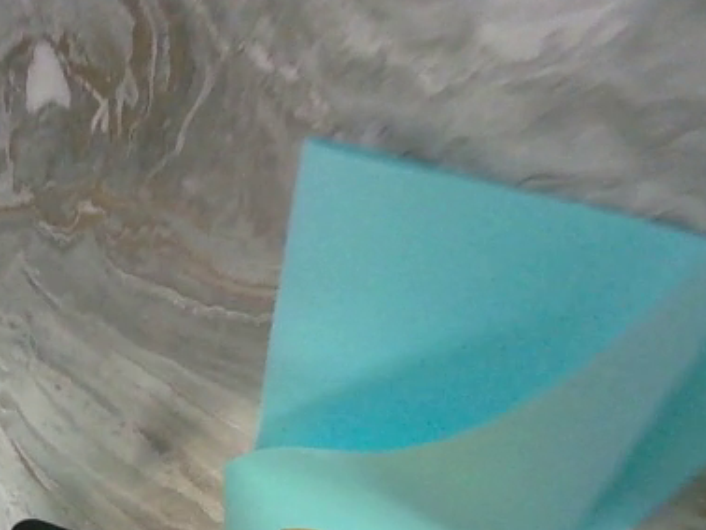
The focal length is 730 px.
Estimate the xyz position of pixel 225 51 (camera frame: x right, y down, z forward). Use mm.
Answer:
(-25, -42, 144)

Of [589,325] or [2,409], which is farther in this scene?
[2,409]

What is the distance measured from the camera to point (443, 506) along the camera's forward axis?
12.1 centimetres

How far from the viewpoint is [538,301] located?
0.110m

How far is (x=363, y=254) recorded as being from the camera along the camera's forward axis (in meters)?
0.128

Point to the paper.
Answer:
(492, 349)

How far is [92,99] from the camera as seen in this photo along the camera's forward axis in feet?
0.566

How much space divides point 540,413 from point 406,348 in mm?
25

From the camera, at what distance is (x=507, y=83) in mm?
110

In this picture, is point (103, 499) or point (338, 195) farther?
point (103, 499)

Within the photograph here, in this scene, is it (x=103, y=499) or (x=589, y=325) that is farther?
(x=103, y=499)

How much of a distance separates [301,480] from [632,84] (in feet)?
0.289

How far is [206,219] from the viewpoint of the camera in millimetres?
152

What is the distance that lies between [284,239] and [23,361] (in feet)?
0.366

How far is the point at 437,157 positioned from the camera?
4.65 inches

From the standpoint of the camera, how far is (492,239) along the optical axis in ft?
0.373

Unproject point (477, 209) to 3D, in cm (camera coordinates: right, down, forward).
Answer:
(1.9, -0.8, 11.5)
